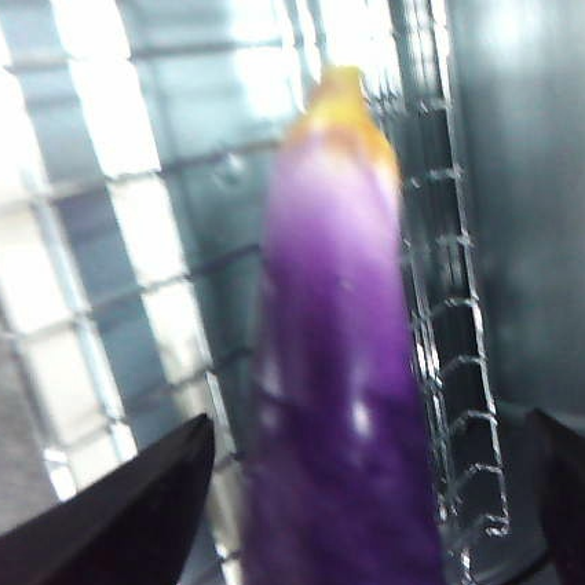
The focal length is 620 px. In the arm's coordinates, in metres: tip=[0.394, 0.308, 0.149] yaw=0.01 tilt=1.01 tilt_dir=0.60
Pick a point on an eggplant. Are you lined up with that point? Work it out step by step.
Eggplant: at (340, 538)
Going straight down, the gripper lands at: (342, 429)
Error right in the image ≈ 0.003 m
Error up in the image ≈ -0.022 m
Image right, in the arm's axes = (cos(yaw), sin(yaw)) = (cos(0.01), sin(0.01)) = (1.000, 0.010)
Image up, in the arm's axes = (-sin(yaw), cos(yaw)) = (-0.010, 1.000)
Move = error right × image right + error up × image up = 0.003 × (1.000, 0.010) + (-0.022) × (-0.010, 1.000) = (0.003, -0.022) m
Goal = tip + move = (0.394, 0.308) + (0.003, -0.022) = (0.397, 0.286) m
Distance to move = √(0.003² + (-0.022)²) = 0.022 m
Lined up (within 0.02 m)? 0.022 ≥ 0.02, so no
